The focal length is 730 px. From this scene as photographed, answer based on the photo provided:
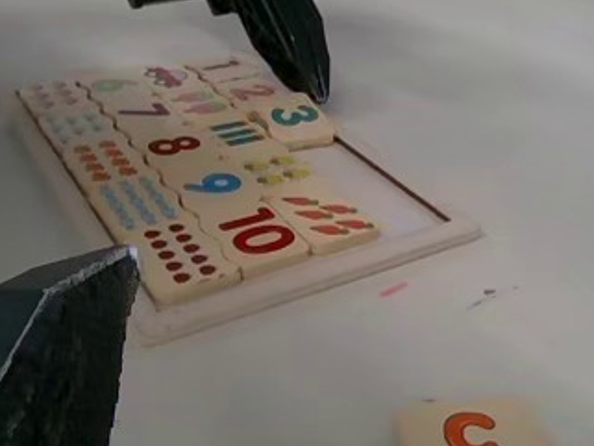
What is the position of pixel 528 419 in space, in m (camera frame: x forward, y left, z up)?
(0.182, -0.059, -0.050)

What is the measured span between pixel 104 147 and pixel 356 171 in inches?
4.05

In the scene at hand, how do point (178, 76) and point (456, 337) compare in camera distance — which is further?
point (178, 76)

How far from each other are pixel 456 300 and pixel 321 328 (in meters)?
0.046

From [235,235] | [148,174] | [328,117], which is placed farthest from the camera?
[328,117]

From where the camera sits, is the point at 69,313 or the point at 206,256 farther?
the point at 206,256

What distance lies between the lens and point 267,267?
9.19 inches

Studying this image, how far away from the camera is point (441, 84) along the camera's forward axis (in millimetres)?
378

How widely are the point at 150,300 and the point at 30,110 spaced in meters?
0.151

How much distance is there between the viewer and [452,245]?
0.252 meters

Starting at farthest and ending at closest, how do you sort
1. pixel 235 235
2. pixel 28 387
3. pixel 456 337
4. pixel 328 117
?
pixel 328 117
pixel 235 235
pixel 456 337
pixel 28 387

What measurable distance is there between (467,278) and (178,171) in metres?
0.118

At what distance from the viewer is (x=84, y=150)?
293mm

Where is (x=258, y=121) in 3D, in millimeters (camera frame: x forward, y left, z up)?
(326, 17, 46)

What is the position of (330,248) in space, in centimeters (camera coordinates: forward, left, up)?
(24.5, -1.1, -0.9)

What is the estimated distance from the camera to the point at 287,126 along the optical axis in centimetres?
32.1

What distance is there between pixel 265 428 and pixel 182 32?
308 mm

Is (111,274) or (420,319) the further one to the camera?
(420,319)

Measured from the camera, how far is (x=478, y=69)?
400 mm

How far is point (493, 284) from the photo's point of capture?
23.5 cm

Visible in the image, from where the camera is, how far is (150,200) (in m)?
0.263

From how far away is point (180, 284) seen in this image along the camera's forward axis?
22.1cm

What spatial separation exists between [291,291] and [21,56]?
24.6 centimetres
